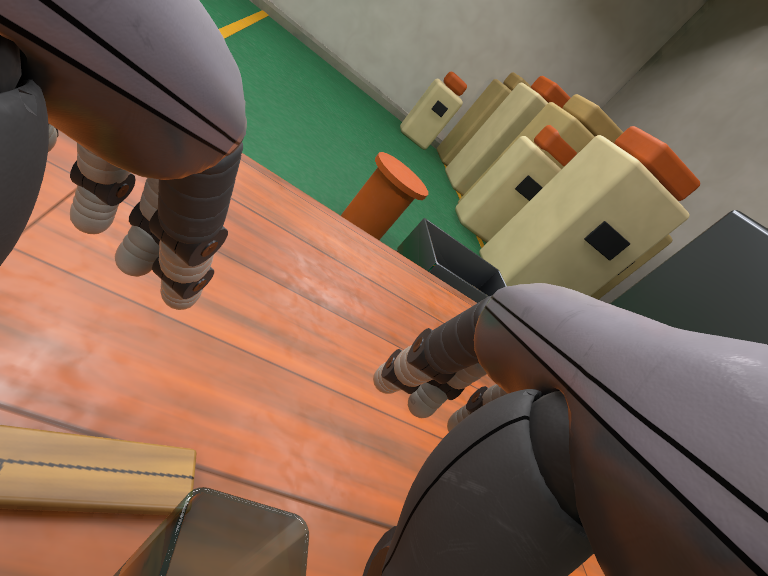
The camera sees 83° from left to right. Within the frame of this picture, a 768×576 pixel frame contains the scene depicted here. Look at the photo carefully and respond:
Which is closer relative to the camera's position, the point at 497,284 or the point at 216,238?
the point at 216,238

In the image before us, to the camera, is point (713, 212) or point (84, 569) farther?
point (713, 212)

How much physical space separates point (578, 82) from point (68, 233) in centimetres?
796.9

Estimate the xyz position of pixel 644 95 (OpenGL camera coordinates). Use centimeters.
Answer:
(387.6, 286.5, -642.5)

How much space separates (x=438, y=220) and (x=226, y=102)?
4.474 m

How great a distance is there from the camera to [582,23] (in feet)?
20.963

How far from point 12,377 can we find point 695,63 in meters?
7.844

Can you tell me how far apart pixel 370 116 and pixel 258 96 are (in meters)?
2.512

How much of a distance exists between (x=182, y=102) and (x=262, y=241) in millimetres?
588

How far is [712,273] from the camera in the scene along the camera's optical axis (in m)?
2.592

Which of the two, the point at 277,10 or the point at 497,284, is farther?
the point at 277,10

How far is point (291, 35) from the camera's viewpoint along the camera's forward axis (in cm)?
619.9

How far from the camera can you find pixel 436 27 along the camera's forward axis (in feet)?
20.747

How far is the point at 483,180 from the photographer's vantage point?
4.891 meters

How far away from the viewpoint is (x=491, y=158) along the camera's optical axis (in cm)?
573.4

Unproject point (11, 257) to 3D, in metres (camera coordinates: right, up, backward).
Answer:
(-0.324, 0.026, -0.375)

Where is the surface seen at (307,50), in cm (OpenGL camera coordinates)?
(-109.7, 340.5, -618.9)

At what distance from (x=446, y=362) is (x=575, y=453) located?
8.7 cm

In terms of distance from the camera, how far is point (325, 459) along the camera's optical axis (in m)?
0.439

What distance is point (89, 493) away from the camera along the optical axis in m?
0.286

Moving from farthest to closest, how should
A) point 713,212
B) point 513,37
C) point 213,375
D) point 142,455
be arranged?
1. point 513,37
2. point 713,212
3. point 213,375
4. point 142,455

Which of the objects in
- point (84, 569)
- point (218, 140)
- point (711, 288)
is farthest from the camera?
point (711, 288)

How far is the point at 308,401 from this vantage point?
1.569 ft
